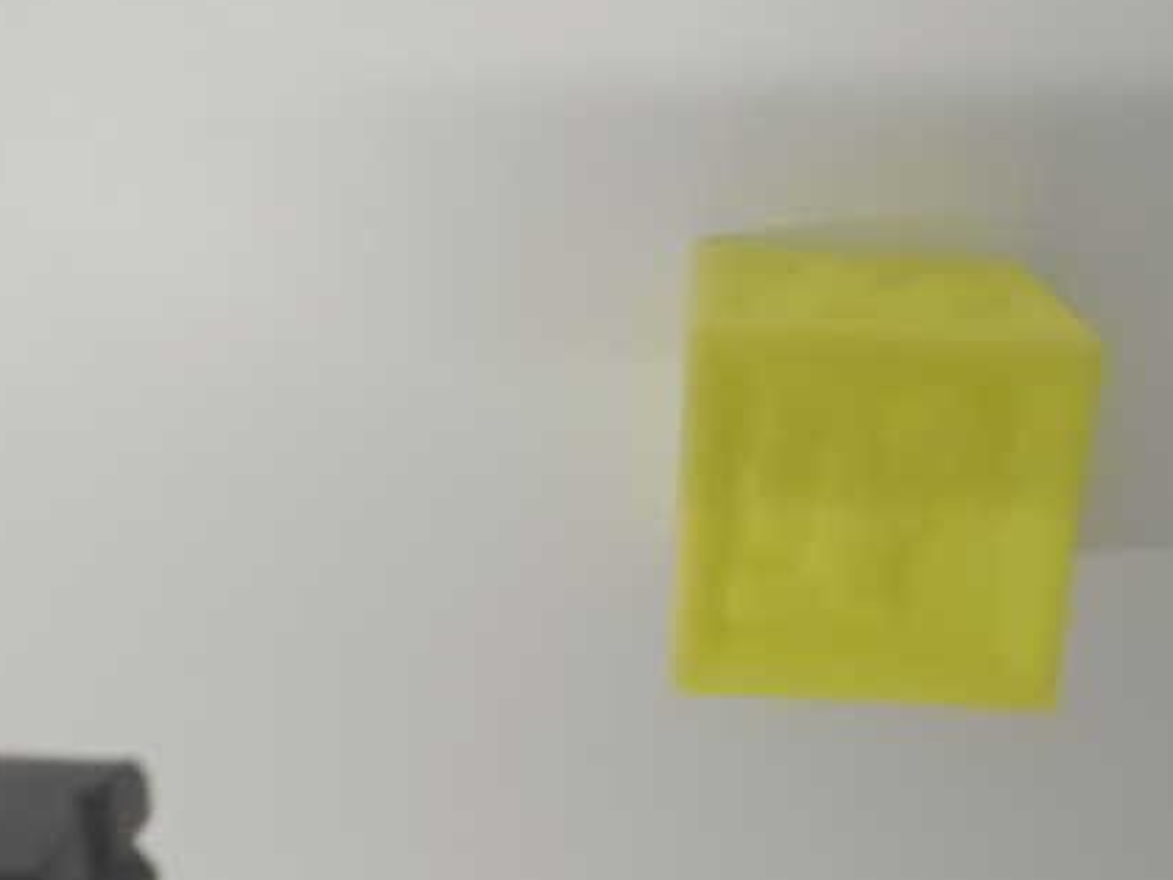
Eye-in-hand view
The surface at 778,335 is 49 mm above the table.
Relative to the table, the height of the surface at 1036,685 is 51 mm.
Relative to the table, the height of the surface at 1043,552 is 50 mm.
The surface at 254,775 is 0 mm above the table.
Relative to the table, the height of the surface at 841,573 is 50 mm.
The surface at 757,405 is 50 mm above the table.
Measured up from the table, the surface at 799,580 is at 50 mm.
